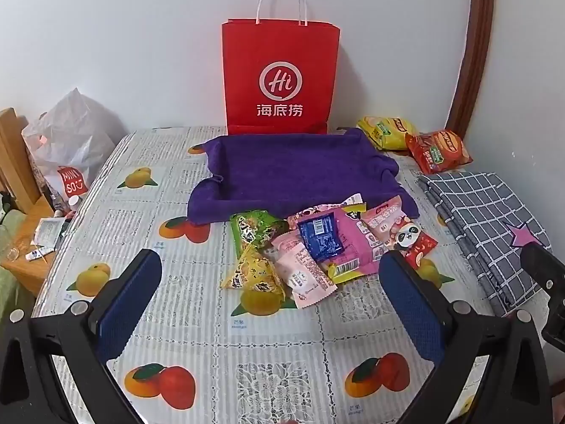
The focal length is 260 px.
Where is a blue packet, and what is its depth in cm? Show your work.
Pixel: (318, 232)
Opposite edges: (304, 242), (337, 233)
Span in the image = √((337 - 304)² + (242 - 233)²) = 34 px
Physical span ≈ 4.6 cm
Depth = focal length · physical span / span in the image = 260 · 4.6 / 34 = 35.2 cm
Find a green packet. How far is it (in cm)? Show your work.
Pixel: (254, 228)
Opposite edges: (233, 236), (287, 224)
Span in the image = √((287 - 233)² + (236 - 224)²) = 55 px
Physical span ≈ 8.0 cm
Depth = focal length · physical span / span in the image = 260 · 8.0 / 55 = 37.8 cm
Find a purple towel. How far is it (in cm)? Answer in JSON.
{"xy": [282, 174], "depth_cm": 49.9}
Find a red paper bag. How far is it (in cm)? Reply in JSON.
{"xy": [278, 65], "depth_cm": 47.2}
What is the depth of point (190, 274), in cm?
32.5
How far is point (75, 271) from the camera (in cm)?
29.4
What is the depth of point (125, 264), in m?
0.325
